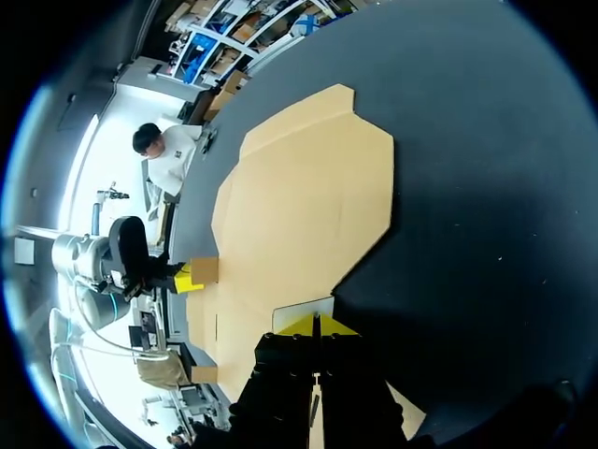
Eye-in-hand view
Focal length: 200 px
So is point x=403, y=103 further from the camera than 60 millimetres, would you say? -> Yes
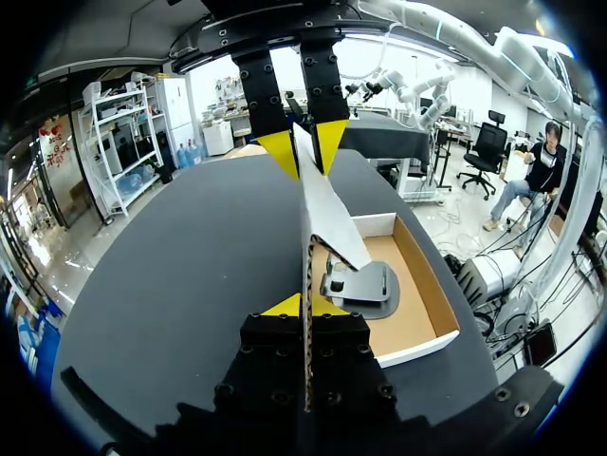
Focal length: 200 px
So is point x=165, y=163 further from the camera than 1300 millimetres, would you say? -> Yes
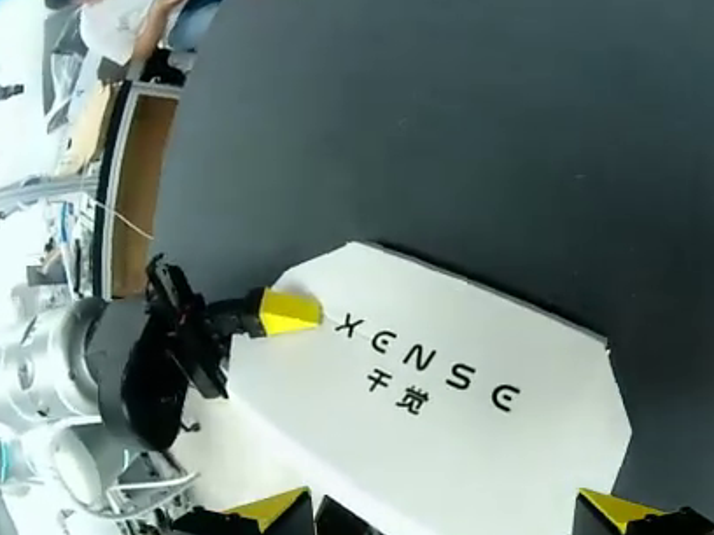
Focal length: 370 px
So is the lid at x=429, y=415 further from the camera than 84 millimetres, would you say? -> Yes
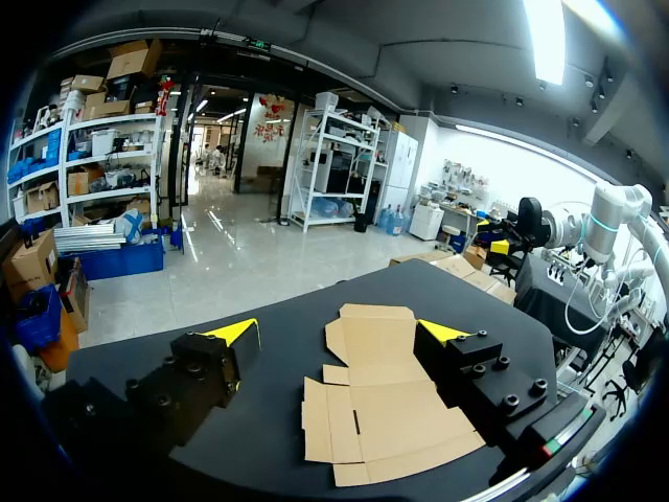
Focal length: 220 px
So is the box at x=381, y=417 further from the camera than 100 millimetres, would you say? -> Yes
